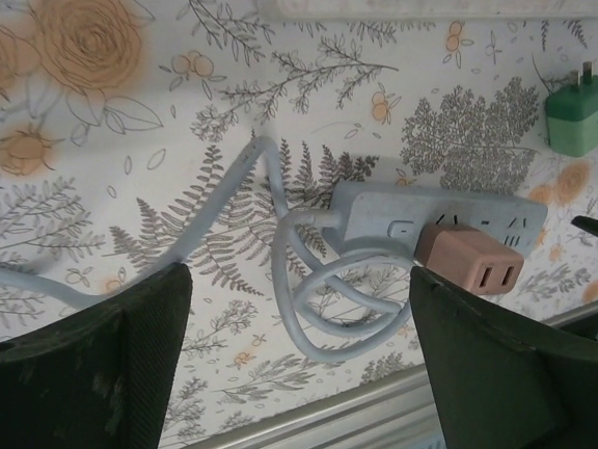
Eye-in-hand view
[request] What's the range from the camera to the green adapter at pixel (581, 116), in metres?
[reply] 0.278 metres
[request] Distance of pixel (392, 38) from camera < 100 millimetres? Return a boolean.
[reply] false
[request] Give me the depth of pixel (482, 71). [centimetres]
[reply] 26.1 centimetres
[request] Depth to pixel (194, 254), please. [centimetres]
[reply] 22.7 centimetres
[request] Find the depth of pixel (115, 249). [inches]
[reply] 8.2 inches
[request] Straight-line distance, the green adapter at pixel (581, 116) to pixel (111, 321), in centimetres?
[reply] 31.7 centimetres
